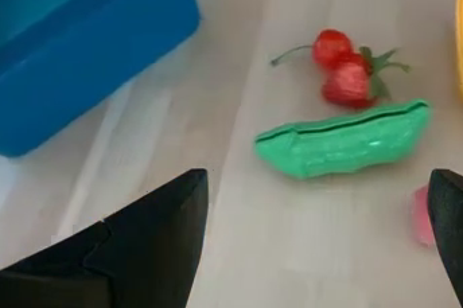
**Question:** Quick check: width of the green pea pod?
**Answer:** about 28 mm

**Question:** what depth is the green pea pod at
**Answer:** about 223 mm

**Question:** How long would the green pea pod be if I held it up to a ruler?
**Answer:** about 84 mm

